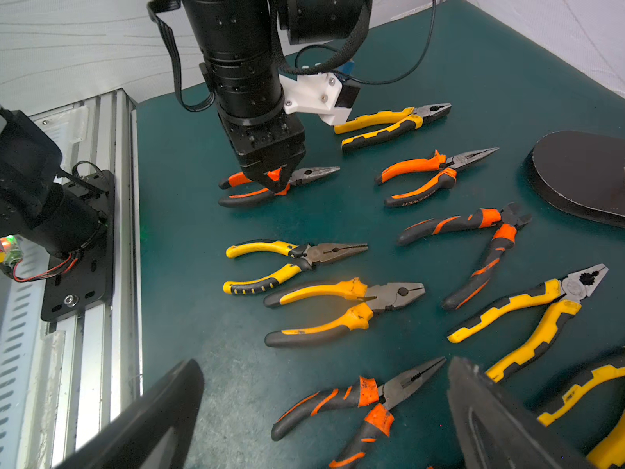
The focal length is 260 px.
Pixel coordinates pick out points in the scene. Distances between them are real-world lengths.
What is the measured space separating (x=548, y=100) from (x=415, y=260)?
37.6cm

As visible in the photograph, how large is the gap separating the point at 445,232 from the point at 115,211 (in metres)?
0.442

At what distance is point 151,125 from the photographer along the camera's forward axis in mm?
467

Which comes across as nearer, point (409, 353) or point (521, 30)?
point (409, 353)

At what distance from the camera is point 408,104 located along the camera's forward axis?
440 mm

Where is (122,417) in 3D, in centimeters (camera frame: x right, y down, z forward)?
(-5.0, 4.5, 7.1)

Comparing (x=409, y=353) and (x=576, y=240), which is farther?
(x=576, y=240)

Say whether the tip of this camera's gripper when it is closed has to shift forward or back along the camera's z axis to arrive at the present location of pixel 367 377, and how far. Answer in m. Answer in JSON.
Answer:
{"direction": "forward", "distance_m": 0.155}

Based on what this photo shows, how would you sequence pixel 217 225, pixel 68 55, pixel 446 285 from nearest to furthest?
pixel 446 285 < pixel 217 225 < pixel 68 55

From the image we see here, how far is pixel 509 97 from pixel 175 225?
55.8 centimetres

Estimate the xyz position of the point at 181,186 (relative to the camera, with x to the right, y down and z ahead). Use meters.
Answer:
(-0.193, -0.067, 0.392)

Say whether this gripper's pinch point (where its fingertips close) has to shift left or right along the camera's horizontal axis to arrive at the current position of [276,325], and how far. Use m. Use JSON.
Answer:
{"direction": "left", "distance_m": 0.040}

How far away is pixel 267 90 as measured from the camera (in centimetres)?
21.9

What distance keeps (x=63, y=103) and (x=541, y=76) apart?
34.68 inches

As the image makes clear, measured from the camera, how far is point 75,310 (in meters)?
0.304

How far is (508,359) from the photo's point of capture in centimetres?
24.1

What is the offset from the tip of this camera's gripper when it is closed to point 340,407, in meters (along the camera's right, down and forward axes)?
(0.023, 0.096, 0.143)

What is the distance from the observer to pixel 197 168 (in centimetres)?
40.7

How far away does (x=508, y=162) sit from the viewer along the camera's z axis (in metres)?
0.364

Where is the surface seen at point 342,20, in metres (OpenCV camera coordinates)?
(0.022, -0.140, 0.182)

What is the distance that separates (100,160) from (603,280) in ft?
2.260

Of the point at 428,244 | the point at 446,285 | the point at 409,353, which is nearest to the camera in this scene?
the point at 409,353

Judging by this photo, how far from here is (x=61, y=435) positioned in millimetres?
251

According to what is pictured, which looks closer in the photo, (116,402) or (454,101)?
(116,402)

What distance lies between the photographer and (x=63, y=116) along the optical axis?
48.8cm

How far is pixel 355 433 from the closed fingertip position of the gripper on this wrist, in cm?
17.9

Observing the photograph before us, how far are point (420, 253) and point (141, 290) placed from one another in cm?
33.2
